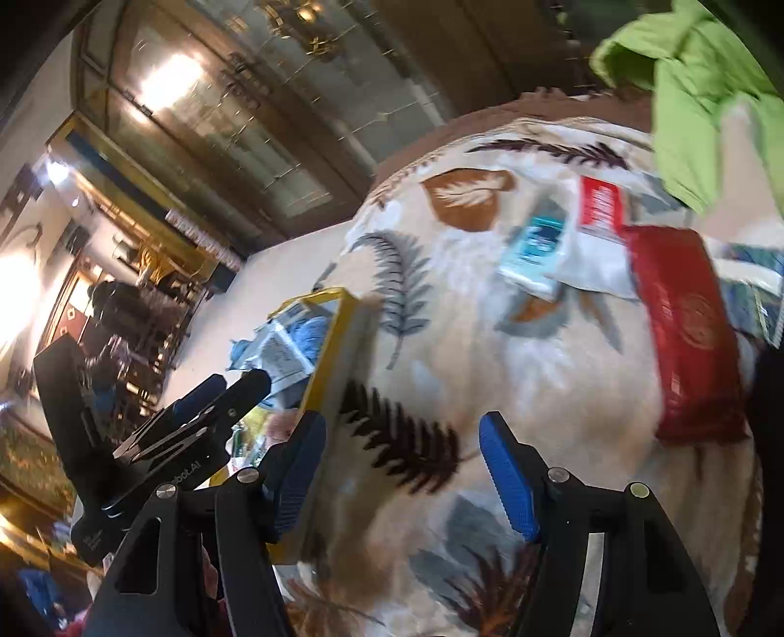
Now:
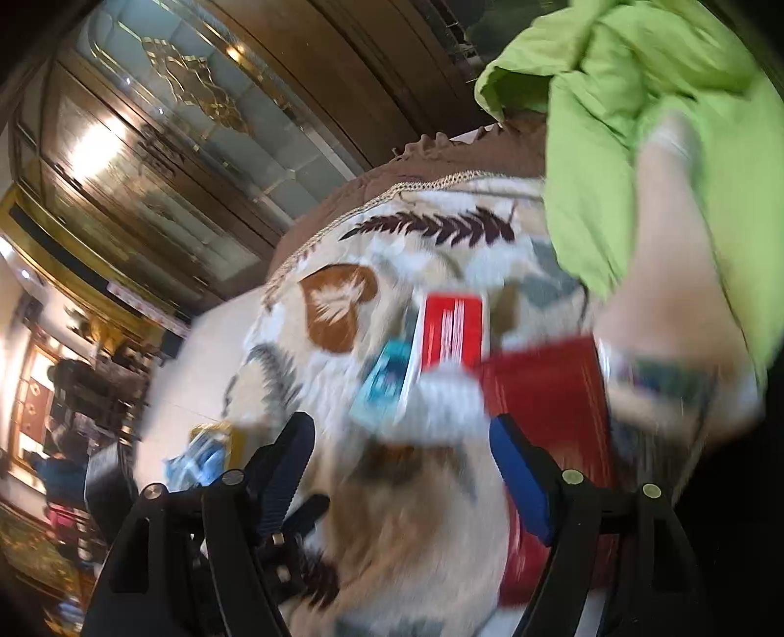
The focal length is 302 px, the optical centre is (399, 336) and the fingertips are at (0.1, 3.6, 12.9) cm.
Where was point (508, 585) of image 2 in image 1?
[664, 432]
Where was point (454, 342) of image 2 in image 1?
[604, 213]
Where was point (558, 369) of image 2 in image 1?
[683, 242]
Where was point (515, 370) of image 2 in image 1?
[658, 238]
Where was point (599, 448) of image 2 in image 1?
[718, 304]
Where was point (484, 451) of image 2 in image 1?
[625, 309]
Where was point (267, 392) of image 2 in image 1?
[381, 269]
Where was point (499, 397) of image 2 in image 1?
[647, 255]
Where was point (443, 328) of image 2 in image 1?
[595, 202]
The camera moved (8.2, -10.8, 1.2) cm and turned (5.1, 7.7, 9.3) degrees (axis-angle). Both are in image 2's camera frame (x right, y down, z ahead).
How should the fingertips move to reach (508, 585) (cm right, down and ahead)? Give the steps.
Same point in image 1: (664, 432)
Lens distortion: too large to triangulate
Depth ~ 12.3 cm
Right of the camera ~ 6.4 cm
Down from the camera ~ 14.6 cm
Offset = (right, down, depth) - fingertips = (6.4, 14.6, 12.3) - (0.1, 3.6, 12.9) = (6.3, 11.0, -0.6) cm
Between the fingers? no
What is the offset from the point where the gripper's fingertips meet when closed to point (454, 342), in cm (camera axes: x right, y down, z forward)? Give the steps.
Same point in image 1: (604, 213)
Lens distortion: too large to triangulate
Depth ~ 19.6 cm
Right of the camera = (x - centre x) * depth / focal length = (454 - 399) * 19.6 / 302 = 3.6 cm
Down from the camera = (y - centre y) * depth / focal length = (342 - 336) * 19.6 / 302 = 0.4 cm
Offset = (right, down, depth) - fingertips = (3.6, 0.4, 19.6) - (0.1, 3.6, 12.9) = (3.5, -3.2, 6.7) cm
Between the fingers? no
